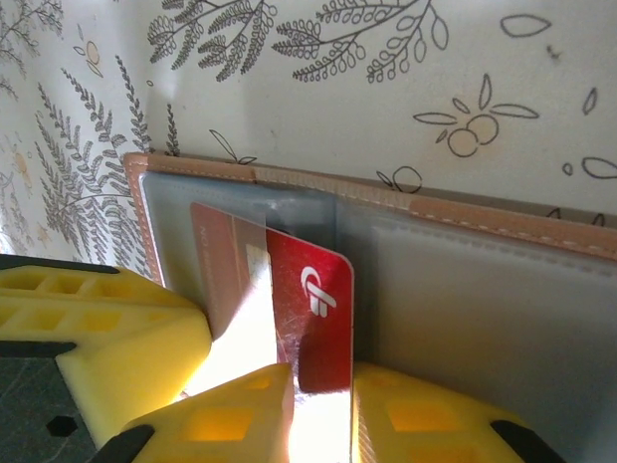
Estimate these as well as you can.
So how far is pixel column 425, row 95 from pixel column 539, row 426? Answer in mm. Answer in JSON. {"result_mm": 65}
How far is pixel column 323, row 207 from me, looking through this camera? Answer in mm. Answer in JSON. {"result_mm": 85}
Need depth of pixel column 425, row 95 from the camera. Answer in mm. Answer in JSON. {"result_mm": 68}
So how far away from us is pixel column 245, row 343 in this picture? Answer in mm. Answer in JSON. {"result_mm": 110}
